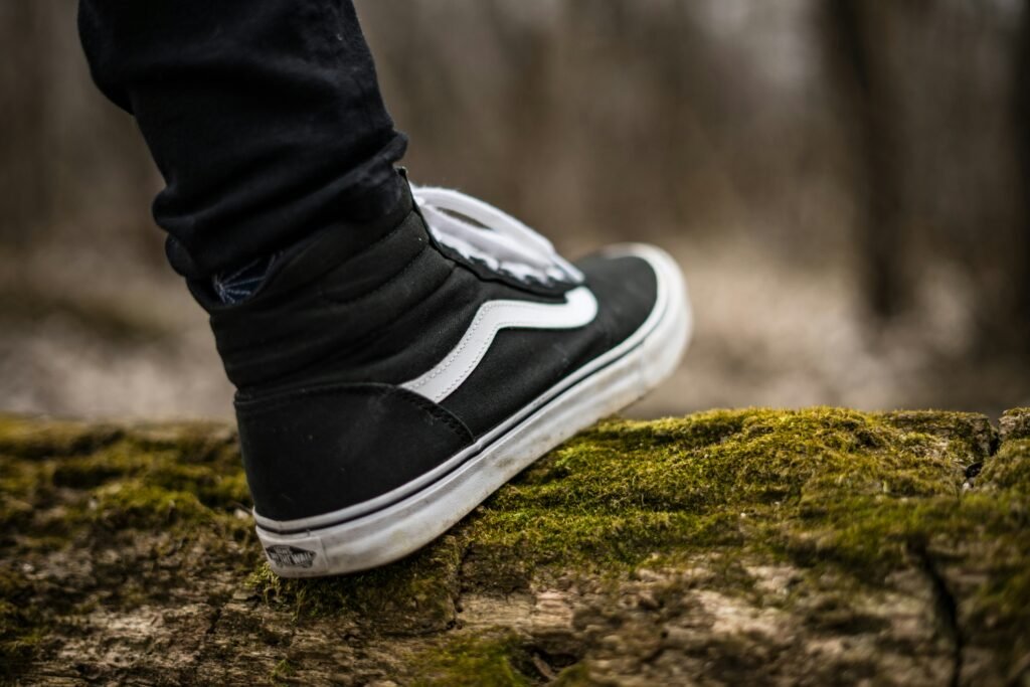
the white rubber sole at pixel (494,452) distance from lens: 53.3 centimetres
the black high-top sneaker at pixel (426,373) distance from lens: 50.5 centimetres
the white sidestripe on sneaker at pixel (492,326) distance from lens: 54.4 centimetres
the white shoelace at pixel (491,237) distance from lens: 59.2 centimetres
